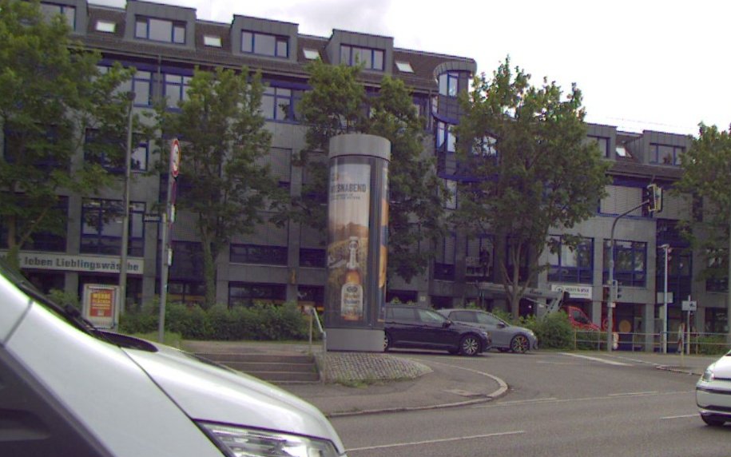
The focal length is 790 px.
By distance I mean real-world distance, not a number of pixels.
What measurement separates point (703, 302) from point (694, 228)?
5.88m

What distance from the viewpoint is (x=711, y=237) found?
165ft

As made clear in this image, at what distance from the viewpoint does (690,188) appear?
50.9 m

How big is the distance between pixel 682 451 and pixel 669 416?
3.35m

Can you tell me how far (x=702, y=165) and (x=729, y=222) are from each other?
350cm

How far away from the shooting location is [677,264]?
2047 inches

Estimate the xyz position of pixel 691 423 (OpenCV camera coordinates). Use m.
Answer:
(4.51, 2.60, 10.65)

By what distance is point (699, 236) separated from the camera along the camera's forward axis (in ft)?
150

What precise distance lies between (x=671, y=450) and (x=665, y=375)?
11403mm

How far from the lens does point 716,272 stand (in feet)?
165

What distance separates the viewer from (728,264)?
147 feet

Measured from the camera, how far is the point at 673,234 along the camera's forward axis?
166ft

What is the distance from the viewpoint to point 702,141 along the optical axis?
4612cm

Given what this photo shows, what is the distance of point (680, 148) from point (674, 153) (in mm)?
5107

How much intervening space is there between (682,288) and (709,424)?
4243cm

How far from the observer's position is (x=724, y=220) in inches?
2000

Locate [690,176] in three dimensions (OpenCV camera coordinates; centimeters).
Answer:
(1892, -276, 4594)

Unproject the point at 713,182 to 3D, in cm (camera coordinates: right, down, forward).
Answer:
(2038, -251, 4635)
